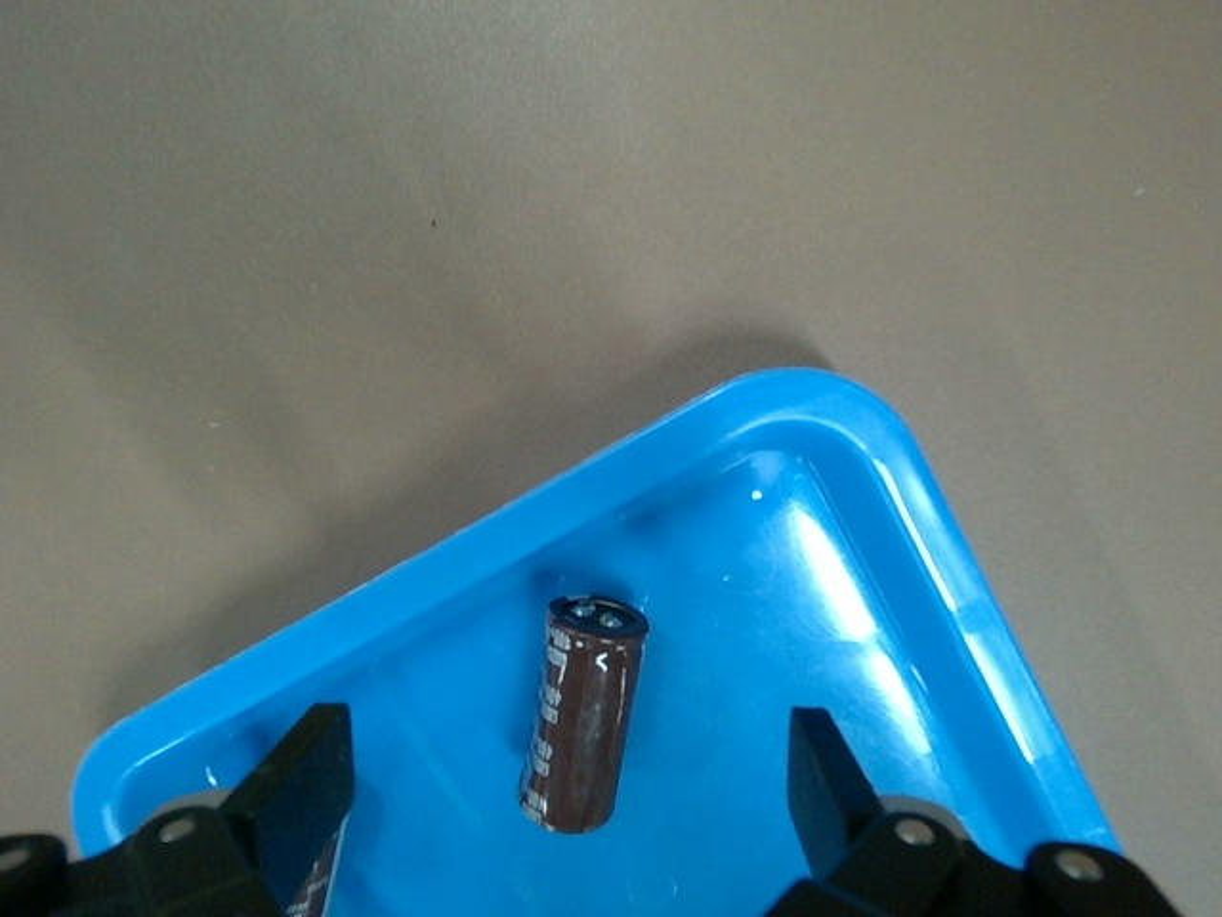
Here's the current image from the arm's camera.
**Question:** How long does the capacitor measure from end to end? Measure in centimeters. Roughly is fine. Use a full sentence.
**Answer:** The true length of the capacitor, not its pixel size, is 7 cm.

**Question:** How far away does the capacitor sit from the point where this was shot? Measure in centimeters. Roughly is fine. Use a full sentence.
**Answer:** From where the picture was taken, the capacitor is about 20 cm away.

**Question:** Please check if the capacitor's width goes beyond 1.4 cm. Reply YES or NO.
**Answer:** YES

